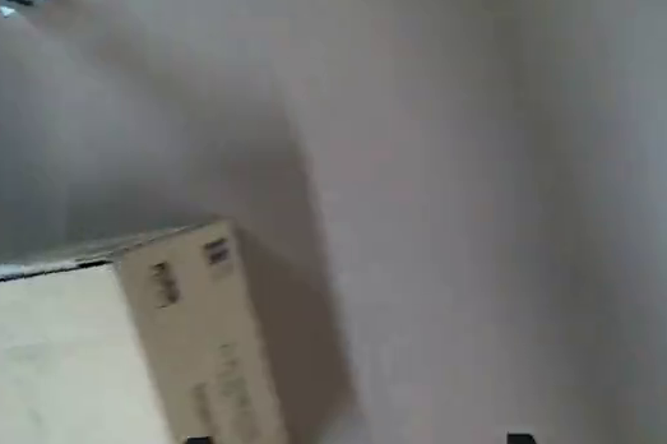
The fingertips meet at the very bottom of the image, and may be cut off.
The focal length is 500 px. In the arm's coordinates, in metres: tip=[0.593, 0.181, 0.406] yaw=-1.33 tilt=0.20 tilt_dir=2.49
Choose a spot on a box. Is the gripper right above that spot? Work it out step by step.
Box: pixel (174, 341)
Where the gripper would land: (442, 229)
Offset right in the image ≈ -0.228 m
Offset up in the image ≈ -0.079 m
Image right, in the arm's axes = (cos(yaw), sin(yaw)) = (cos(-1.33), sin(-1.33)) = (0.238, -0.971)
Image up, in the arm's axes = (-sin(yaw), cos(yaw)) = (0.971, 0.238)
Move = offset right × image right + offset up × image up = -0.228 × (0.238, -0.971) + (-0.079) × (0.971, 0.238) = (-0.131, 0.203) m
Target = tip + move = (0.593, 0.181) + (-0.131, 0.203) = (0.462, 0.384) m
Length of the move = √((-0.131)² + 0.203²) = 0.242 m
Lined up (within 0.02 m)? 0.242 ≥ 0.02, so no
